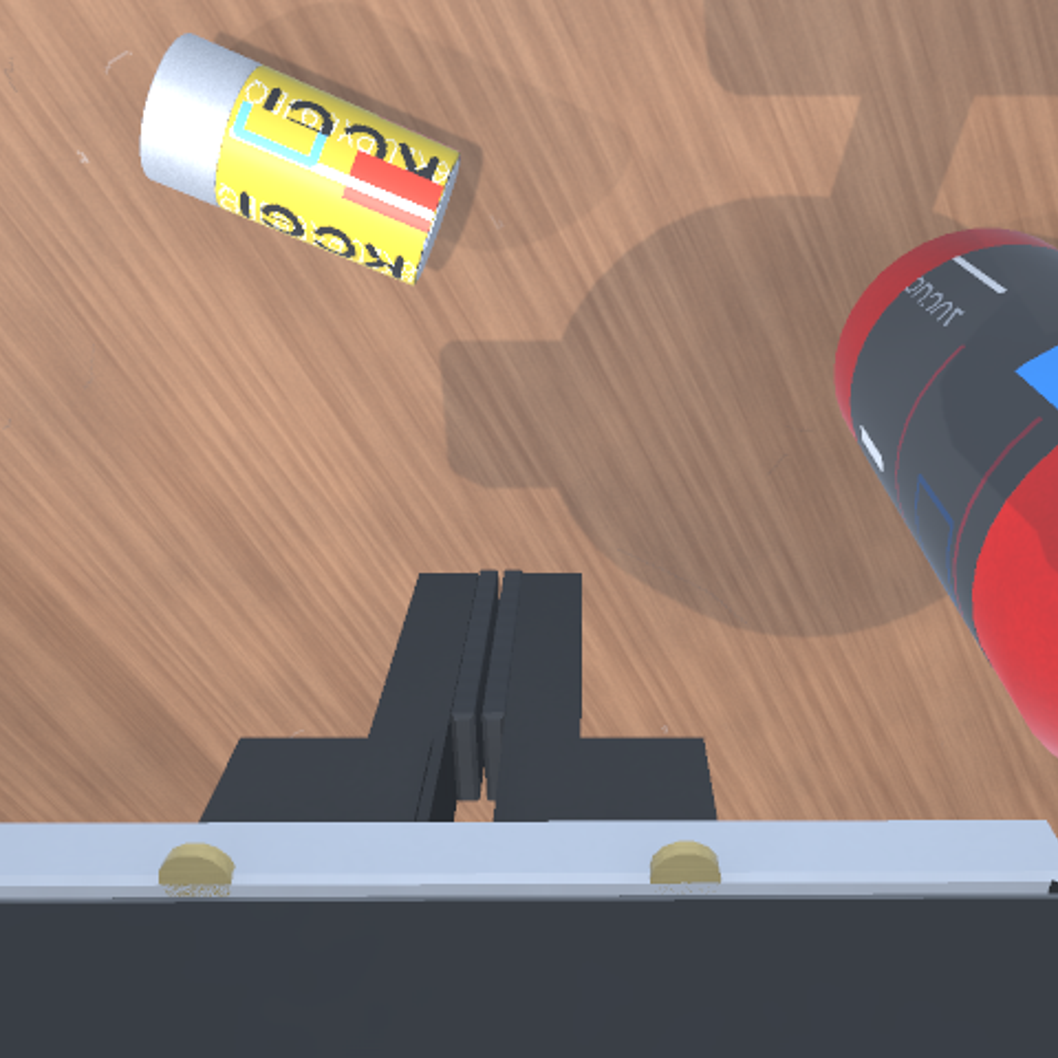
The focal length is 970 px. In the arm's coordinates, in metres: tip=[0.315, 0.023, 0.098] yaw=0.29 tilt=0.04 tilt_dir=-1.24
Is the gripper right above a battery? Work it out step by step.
Battery: pixel (296, 157)
Spot straight below the gripper: (538, 339)
Error right in the picture: about -0.039 m
Error up in the picture: about 0.040 m
Picture right, in the arm's axes = (cos(yaw), sin(yaw)) = (cos(0.29), sin(0.29)) = (0.958, 0.286)
Picture up, in the arm's axes = (-sin(yaw), cos(yaw)) = (-0.286, 0.958)
Move = error right * picture right + error up * picture up = -0.039 * (0.958, 0.286) + 0.040 * (-0.286, 0.958) = (-0.049, 0.027) m
New position = tip + move = (0.315, 0.023) + (-0.049, 0.027) = (0.266, 0.050) m
Distance to move = sqrt((-0.049)^2 + 0.027^2) = 0.056 m
Lined up (within 0.02 m)? 0.056 >= 0.02, so no
